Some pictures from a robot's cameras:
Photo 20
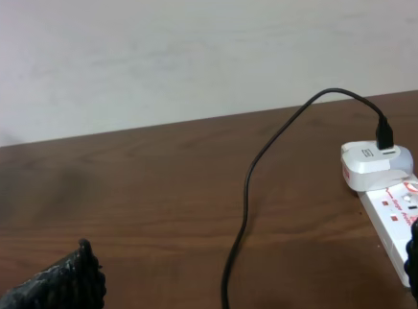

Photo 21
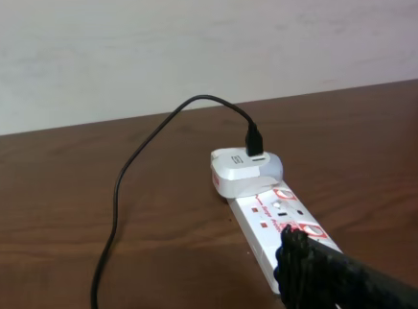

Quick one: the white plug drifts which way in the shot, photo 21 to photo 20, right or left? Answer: Right.
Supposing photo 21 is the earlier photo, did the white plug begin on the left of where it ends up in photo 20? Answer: Yes.
